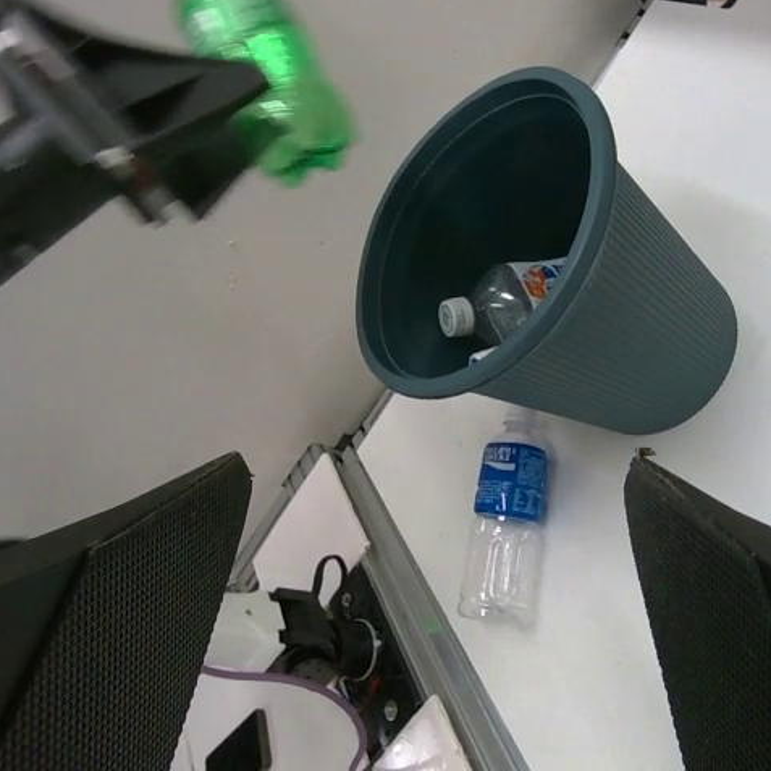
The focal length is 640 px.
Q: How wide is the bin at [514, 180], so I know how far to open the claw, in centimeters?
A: 21.4 centimeters
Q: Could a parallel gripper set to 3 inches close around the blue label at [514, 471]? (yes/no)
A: yes
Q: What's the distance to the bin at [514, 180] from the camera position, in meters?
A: 0.510 meters
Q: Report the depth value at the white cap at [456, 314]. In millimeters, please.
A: 496 millimeters
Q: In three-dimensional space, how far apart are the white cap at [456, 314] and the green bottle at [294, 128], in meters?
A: 0.194 meters
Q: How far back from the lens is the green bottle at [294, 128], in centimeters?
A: 34.3 centimeters
